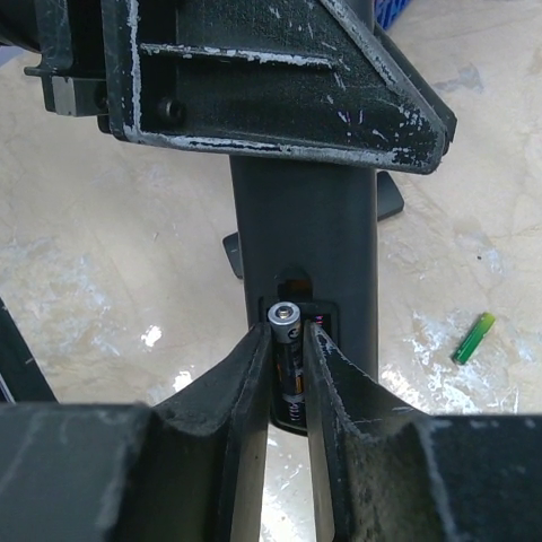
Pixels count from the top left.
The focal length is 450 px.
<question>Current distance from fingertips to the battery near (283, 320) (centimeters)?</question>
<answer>1.3</answer>
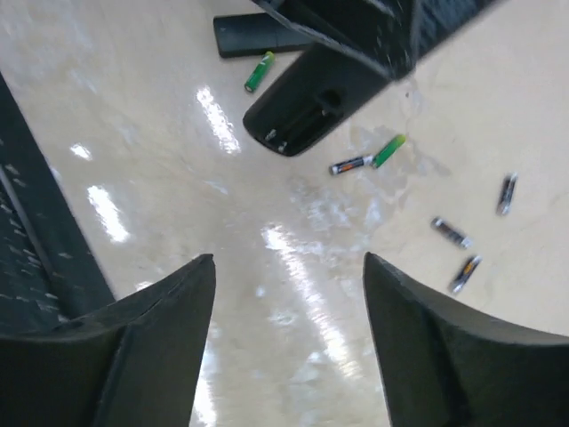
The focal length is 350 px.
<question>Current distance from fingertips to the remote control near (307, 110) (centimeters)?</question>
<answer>9.1</answer>
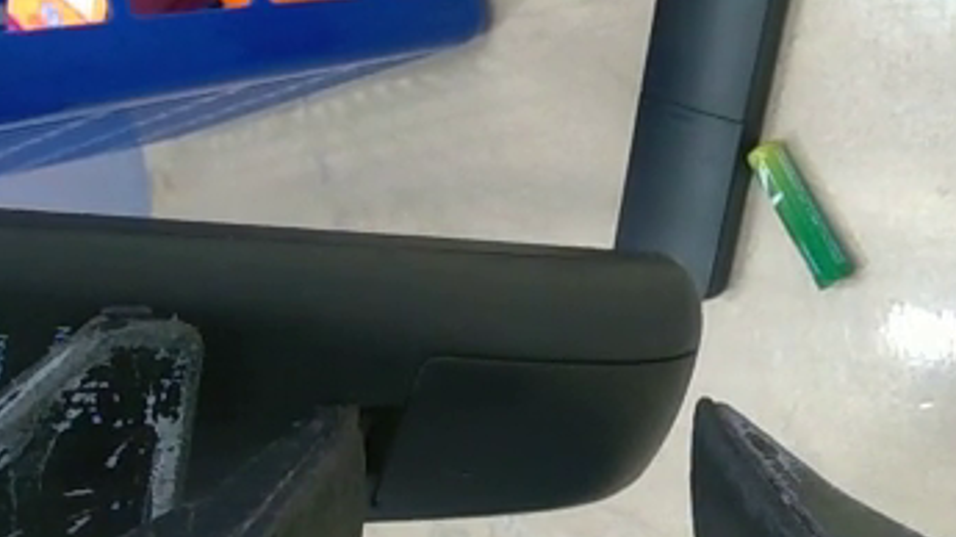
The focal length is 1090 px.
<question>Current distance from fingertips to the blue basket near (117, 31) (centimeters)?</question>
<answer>17.3</answer>
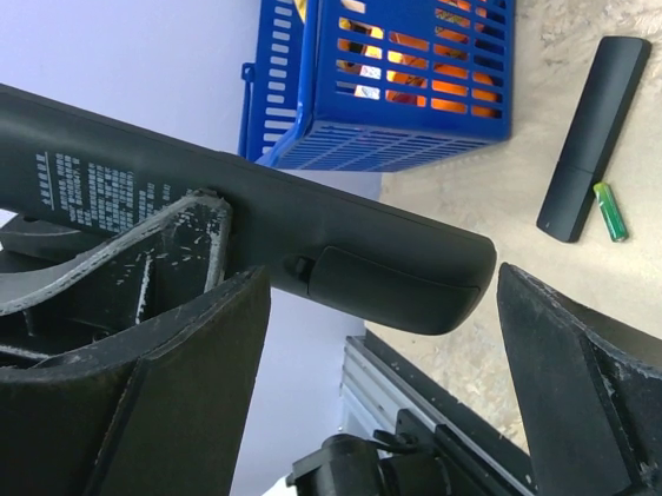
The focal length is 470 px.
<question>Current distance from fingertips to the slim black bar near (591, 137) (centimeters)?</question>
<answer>24.8</answer>
